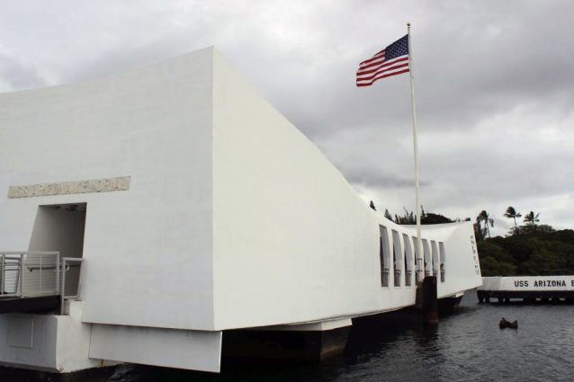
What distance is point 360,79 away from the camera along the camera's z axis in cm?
2308

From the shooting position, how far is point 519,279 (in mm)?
47369

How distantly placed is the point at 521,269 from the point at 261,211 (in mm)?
66125

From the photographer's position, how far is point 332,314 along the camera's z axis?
17.6 m

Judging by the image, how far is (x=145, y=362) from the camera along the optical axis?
39.7ft

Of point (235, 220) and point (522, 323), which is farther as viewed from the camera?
point (522, 323)

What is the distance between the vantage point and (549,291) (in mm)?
45355

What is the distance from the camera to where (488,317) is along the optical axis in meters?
34.9

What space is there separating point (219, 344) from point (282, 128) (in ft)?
23.4

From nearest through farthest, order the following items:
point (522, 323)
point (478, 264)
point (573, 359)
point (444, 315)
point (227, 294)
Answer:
point (227, 294) < point (573, 359) < point (522, 323) < point (444, 315) < point (478, 264)

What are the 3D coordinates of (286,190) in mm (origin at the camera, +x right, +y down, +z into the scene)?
(-15, -28, 15213)

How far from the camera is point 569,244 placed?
235 feet

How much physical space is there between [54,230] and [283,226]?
667 centimetres

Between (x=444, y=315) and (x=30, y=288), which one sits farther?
(x=444, y=315)

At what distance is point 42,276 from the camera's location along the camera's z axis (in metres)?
12.9

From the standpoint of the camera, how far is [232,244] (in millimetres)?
12054

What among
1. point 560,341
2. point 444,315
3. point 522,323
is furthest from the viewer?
point 444,315

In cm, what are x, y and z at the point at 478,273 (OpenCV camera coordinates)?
(1840, 796, 4791)

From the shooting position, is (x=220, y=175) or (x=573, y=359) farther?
(x=573, y=359)

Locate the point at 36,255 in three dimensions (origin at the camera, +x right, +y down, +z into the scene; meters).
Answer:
(-6.78, 1.75, 13.50)

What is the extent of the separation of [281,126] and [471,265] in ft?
117

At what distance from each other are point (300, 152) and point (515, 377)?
9.84 meters

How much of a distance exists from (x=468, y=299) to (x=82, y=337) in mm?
51283
